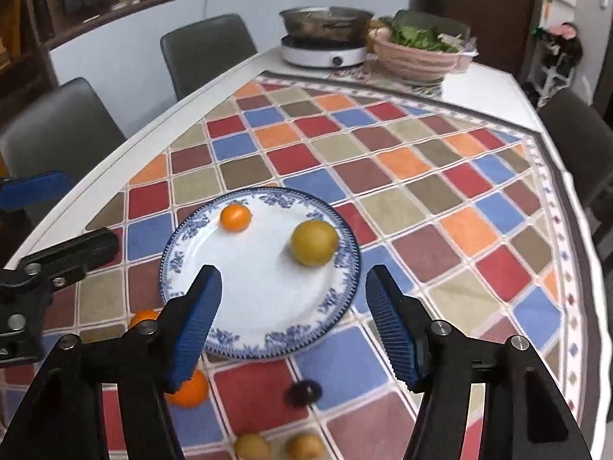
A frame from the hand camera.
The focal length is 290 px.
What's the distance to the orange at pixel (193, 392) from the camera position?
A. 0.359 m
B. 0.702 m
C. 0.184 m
C

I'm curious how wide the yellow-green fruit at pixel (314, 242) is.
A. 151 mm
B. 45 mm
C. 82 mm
B

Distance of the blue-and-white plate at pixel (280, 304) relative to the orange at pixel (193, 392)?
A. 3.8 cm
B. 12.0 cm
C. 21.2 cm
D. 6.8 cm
B

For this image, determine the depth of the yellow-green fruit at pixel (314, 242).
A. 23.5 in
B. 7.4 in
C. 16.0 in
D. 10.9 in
D

